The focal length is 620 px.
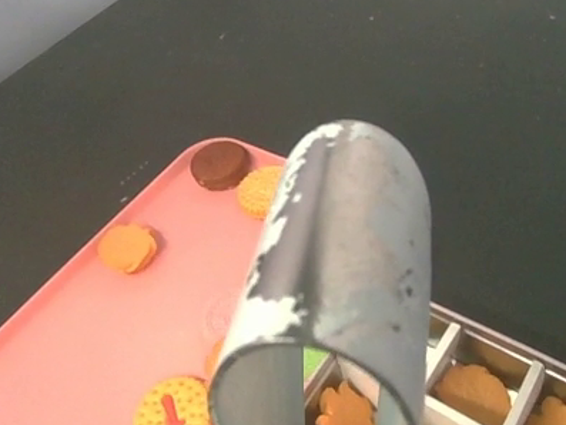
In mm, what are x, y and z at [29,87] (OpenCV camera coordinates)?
(-269, -133, 664)

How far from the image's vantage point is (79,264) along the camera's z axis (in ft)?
1.52

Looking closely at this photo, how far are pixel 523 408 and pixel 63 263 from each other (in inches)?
13.47

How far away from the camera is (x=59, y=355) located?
1.383 feet

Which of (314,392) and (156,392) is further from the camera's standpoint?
(156,392)

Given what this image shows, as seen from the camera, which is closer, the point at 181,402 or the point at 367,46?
the point at 181,402

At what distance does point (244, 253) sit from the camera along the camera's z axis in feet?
1.45

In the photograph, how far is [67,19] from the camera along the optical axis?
0.78 m

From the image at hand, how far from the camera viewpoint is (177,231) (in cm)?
46.9

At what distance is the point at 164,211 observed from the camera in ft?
1.59

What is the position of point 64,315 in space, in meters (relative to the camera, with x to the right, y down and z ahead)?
(-0.150, 0.071, 0.442)

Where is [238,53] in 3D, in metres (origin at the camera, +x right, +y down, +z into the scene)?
(-0.044, -0.160, 0.615)

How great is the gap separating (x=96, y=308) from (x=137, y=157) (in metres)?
0.15

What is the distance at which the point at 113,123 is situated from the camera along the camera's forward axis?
58.6cm

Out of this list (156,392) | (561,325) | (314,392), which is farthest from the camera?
(156,392)

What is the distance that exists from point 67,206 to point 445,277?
1.027 feet

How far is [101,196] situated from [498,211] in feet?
1.03

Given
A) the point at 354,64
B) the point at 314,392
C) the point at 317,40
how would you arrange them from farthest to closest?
the point at 317,40 > the point at 354,64 > the point at 314,392

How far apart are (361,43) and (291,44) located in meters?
0.07

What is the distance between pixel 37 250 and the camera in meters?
0.49

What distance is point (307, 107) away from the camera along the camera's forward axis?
0.54m

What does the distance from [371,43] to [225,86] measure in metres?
0.14
